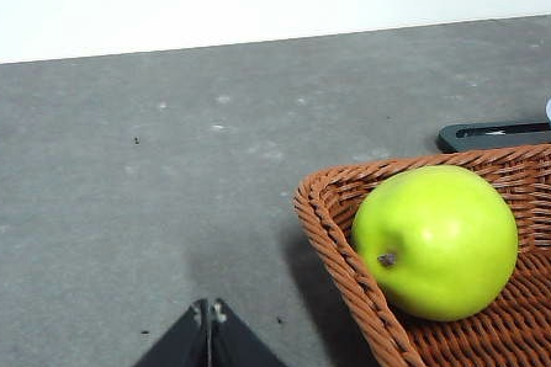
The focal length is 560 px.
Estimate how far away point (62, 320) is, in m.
0.313
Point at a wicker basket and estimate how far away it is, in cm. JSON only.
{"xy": [513, 365], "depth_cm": 25.4}
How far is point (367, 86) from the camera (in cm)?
59.8
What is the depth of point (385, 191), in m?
0.268
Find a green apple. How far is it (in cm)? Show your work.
Location: (434, 234)
Edge pixels: (397, 174), (483, 307)
Size in the image = √((483 − 397)² + (307 − 174)²) = 158 px
Real size ≈ 7.2 cm
Depth = focal length × real size / size in the image = 560 × 7.2 / 158 = 25.5 cm
